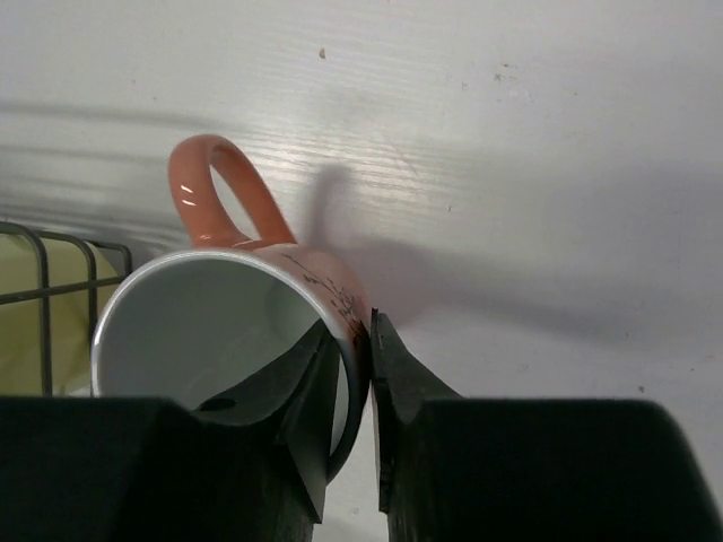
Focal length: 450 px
Q1. What's the distance from my viewpoint to pixel (69, 328)?
A1. Estimated at 0.194 m.

Q2. Estimate the distance from the camera to pixel (451, 130).
A2. Looks like 0.198 m.

Q3. How far back from the lens is pixel (486, 70)?
A3. I'd say 0.191 m.

Q4. What's the depth to pixel (556, 388)?
A4. Maybe 0.204 m.

